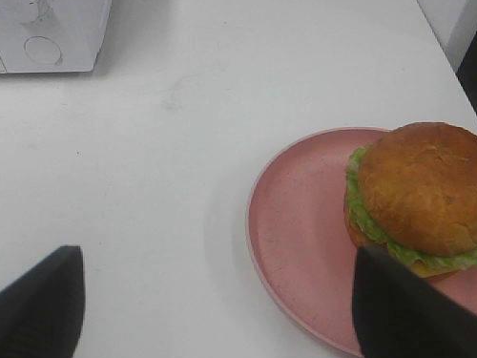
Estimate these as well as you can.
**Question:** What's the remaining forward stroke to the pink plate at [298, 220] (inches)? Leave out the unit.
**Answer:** 9.9

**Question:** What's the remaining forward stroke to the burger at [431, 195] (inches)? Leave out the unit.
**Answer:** 7.0

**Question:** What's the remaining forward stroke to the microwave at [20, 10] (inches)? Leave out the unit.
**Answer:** 14.0

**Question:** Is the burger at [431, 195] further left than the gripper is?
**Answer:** no

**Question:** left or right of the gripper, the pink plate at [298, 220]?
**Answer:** right

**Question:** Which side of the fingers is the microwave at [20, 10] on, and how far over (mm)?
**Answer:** left: 174

